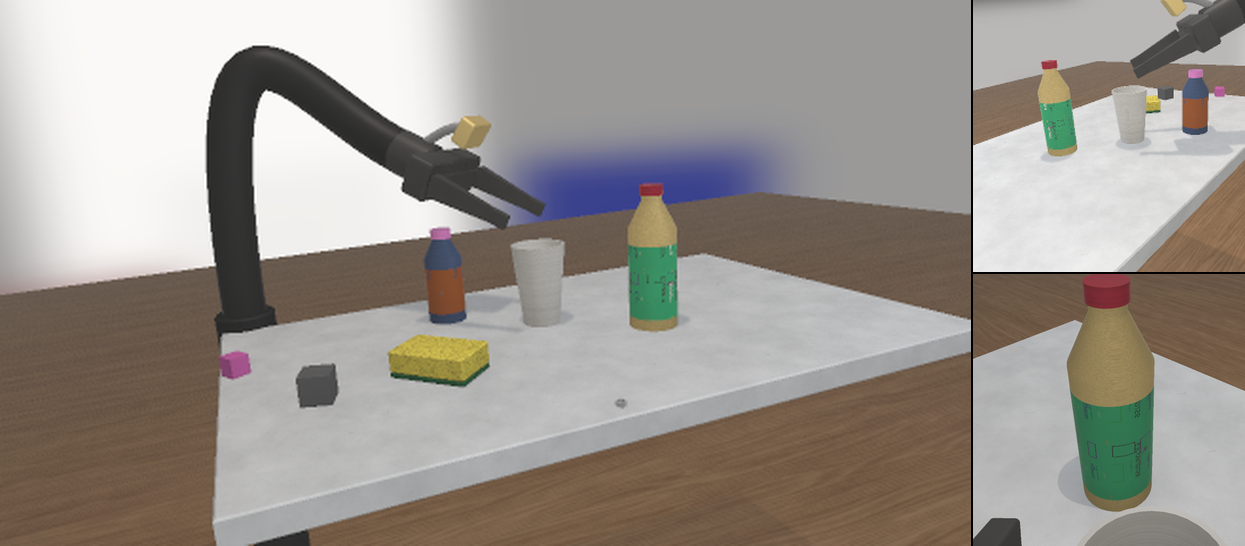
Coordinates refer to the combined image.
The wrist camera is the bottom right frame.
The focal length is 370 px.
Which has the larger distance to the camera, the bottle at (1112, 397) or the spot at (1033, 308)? The spot at (1033, 308).
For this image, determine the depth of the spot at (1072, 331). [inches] About 24.4 inches.
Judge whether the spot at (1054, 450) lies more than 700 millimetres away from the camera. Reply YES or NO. NO.
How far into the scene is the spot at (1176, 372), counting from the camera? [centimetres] About 49.6 centimetres.
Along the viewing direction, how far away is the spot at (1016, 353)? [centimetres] About 56.2 centimetres.
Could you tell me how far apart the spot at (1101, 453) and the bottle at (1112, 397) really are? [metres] About 0.053 metres.
